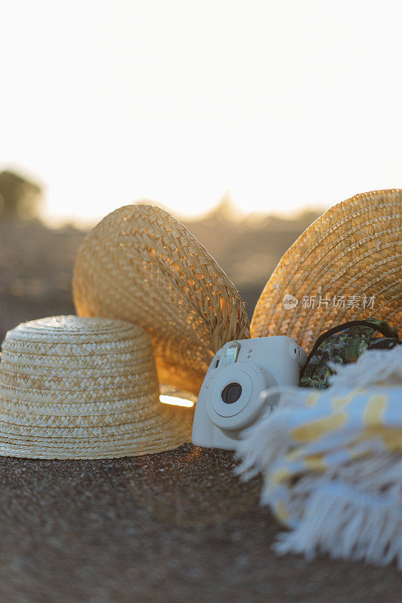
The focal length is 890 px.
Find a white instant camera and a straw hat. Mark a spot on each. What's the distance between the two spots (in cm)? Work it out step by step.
White instant camera: at (243, 387), depth ~ 92.7 cm
Straw hat: at (159, 289), depth ~ 108.1 cm
Gap across the image ~ 13.9 cm
Depth gap = 108.1 - 92.7 = 15.4 cm
Straight-line distance = sqrt(gap across the image**2 + depth gap**2) = sqrt(13.9**2 + 15.4**2) = 20.7 cm
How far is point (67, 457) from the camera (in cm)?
94.9
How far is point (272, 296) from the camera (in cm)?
109.4
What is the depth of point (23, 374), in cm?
99.4
